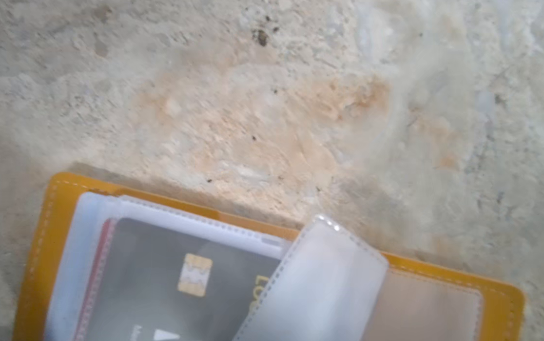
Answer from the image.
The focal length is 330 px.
camera range to the point at [329, 305] ... 0.10 metres
closer one (the point at [486, 309], the point at [190, 40]) ... The point at [486, 309]
the point at [300, 273]-the point at [397, 123] closer to camera ... The point at [300, 273]
the point at [427, 17] distance to camera ... 0.13 metres
the point at [455, 5] / the point at [190, 40] distance ... 0.10 metres
